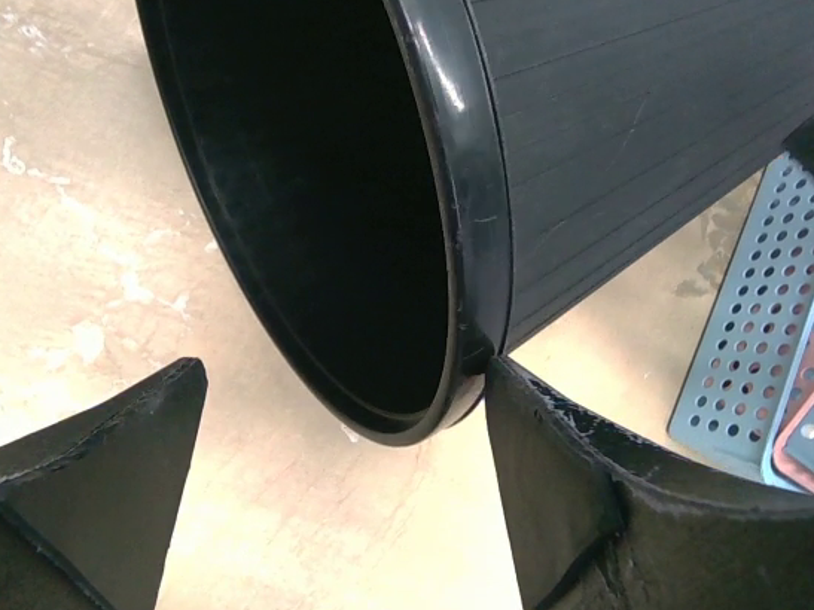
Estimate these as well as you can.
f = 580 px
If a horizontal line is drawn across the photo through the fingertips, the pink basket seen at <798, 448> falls below it.
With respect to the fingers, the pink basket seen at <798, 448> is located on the right.
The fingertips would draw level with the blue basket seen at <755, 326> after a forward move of 6.1 in.
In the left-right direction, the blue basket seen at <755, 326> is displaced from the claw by 10.7 in right.
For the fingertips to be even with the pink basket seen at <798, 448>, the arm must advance 2.6 in.
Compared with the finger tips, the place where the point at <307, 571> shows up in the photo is lower.
